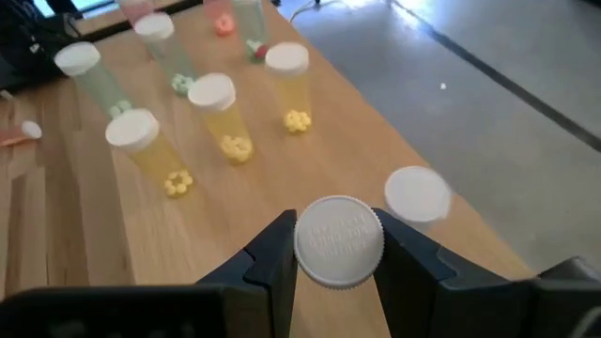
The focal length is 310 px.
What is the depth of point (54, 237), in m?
0.367
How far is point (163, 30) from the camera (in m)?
0.220
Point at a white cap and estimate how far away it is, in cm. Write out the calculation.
Location: (339, 216)
Edges: (339, 195), (339, 288)
Span in pixels = 288 − 195 = 93 px
Actual span ≈ 2.6 cm
Distance = focal length × actual span / span in pixels = 310 × 2.6 / 93 = 8.7 cm
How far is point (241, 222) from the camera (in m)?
0.195
